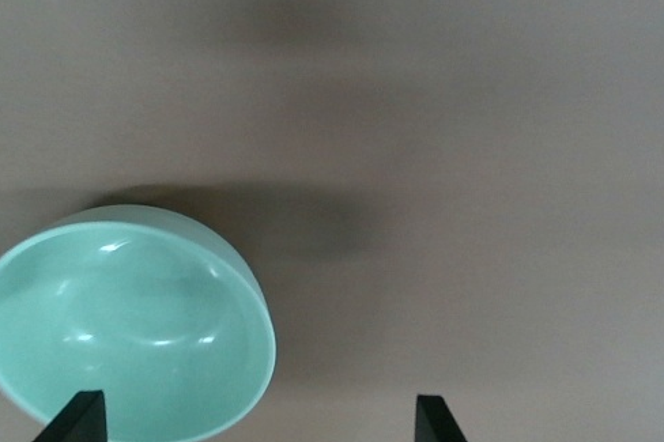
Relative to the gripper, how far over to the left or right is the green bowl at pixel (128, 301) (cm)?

left by 8.2 centimeters

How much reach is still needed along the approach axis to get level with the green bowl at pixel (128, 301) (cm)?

12.5 centimeters

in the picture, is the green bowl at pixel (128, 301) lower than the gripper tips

no

